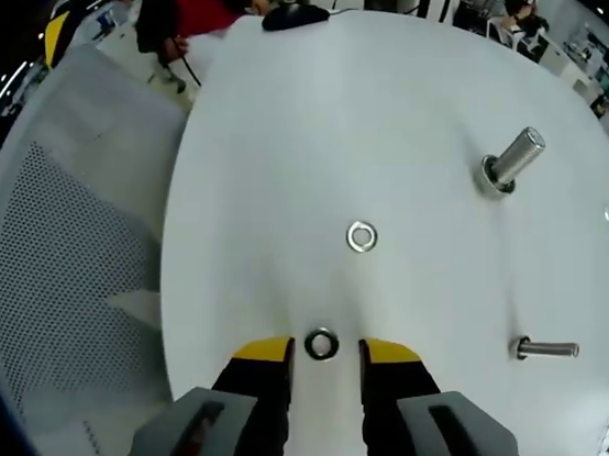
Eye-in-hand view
Input: What's the distance to the white table at pixel (397, 102) from the camera position?
a. 0.176 metres
b. 0.320 metres
c. 0.053 metres
d. 0.096 metres
Output: a. 0.176 metres
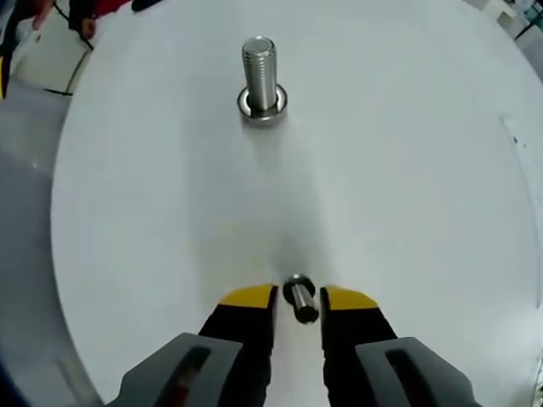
Input: What's the distance to the spot at pixel (405, 42) from the camera position?
a. 0.291 metres
b. 0.179 metres
c. 0.111 metres
d. 0.472 metres
Output: b. 0.179 metres
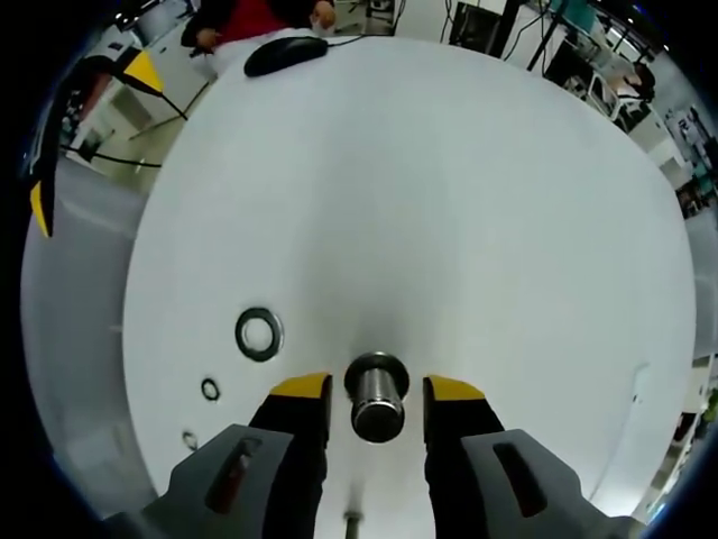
Input: What's the distance to the upright large steel bolt at pixel (378, 410) from the camera position?
a. 0.070 metres
b. 0.119 metres
Output: a. 0.070 metres
